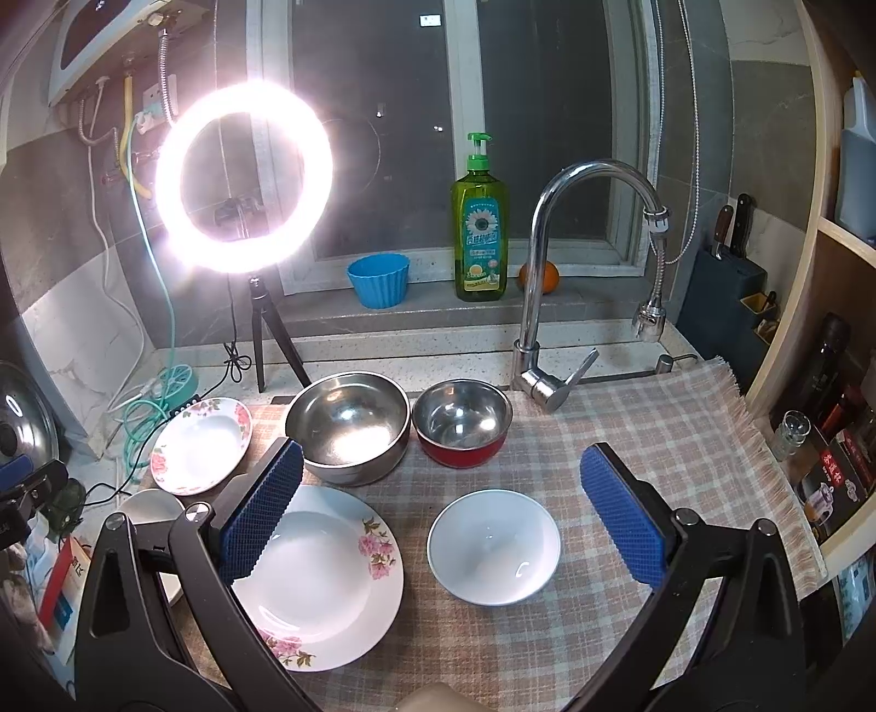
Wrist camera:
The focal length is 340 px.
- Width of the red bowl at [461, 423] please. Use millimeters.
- 109 millimeters
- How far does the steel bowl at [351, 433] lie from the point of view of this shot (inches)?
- 15.1 inches
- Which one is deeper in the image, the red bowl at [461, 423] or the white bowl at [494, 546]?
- the red bowl
